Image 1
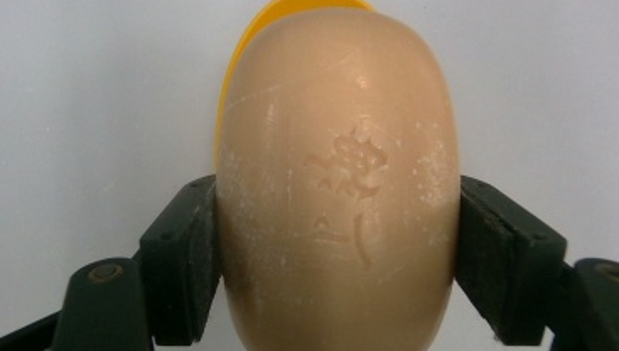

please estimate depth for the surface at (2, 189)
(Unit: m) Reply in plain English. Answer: The distance from the camera to the surface at (2, 189) is 0.163 m.
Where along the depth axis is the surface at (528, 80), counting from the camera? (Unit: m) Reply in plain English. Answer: The z-distance from the camera to the surface at (528, 80) is 0.189 m.
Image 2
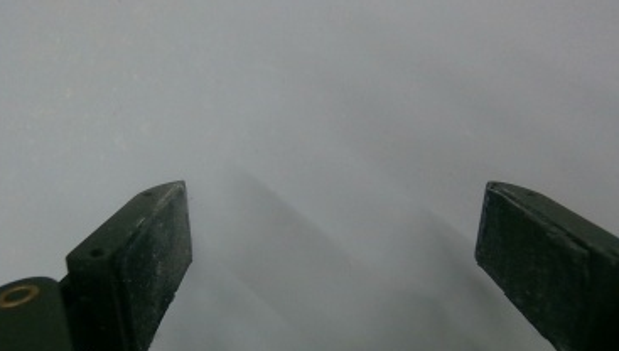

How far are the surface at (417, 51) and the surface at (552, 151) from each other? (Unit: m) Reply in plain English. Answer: The Euclidean distance from the surface at (417, 51) to the surface at (552, 151) measures 0.059 m.
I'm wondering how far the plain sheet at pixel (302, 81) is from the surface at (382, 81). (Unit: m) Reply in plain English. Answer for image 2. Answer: Measured in 3D, the distance from the surface at (382, 81) to the plain sheet at pixel (302, 81) is 0.029 m.
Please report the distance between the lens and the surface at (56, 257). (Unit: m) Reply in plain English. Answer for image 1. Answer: The surface at (56, 257) has a depth from the camera of 0.162 m.
